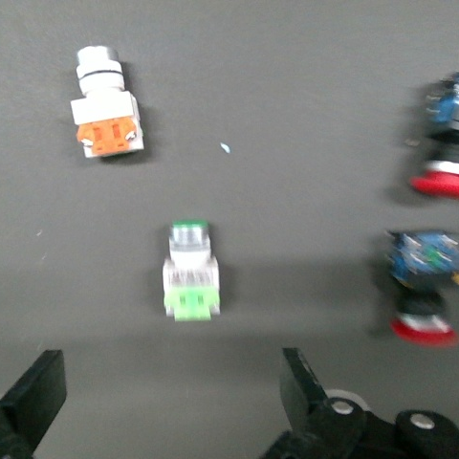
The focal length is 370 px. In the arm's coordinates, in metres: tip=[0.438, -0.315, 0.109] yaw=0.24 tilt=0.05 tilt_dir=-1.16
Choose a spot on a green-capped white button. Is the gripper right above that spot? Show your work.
Green-capped white button: at (192, 273)
Spot straight below the gripper: (180, 311)
Error right in the image ≈ 0.008 m
Error up in the image ≈ 0.026 m
Image right, in the arm's axes = (cos(yaw), sin(yaw)) = (cos(0.24), sin(0.24)) = (0.971, 0.238)
Image up, in the arm's axes = (-sin(yaw), cos(yaw)) = (-0.238, 0.971)
Move = error right × image right + error up × image up = 0.008 × (0.971, 0.238) + 0.026 × (-0.238, 0.971) = (0.002, 0.027) m
Target = tip + move = (0.438, -0.315) + (0.002, 0.027) = (0.440, -0.288) m
Length of the move = √(0.002² + 0.027²) = 0.027 m
Lined up (within 0.02 m)? 0.027 ≥ 0.02, so no
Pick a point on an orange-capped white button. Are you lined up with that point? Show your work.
Orange-capped white button: at (107, 114)
Spot straight below the gripper: (180, 311)
Error right in the image ≈ -0.040 m
Error up in the image ≈ 0.126 m
Image right, in the arm's axes = (cos(yaw), sin(yaw)) = (cos(0.24), sin(0.24)) = (0.971, 0.238)
Image up, in the arm's axes = (-sin(yaw), cos(yaw)) = (-0.238, 0.971)
Move = error right × image right + error up × image up = -0.040 × (0.971, 0.238) + 0.126 × (-0.238, 0.971) = (-0.069, 0.113) m
Target = tip + move = (0.438, -0.315) + (-0.069, 0.113) = (0.369, -0.202) m
Length of the move = √((-0.069)² + 0.113²) = 0.132 m
Lined up (within 0.02 m)? 0.132 ≥ 0.02, so no
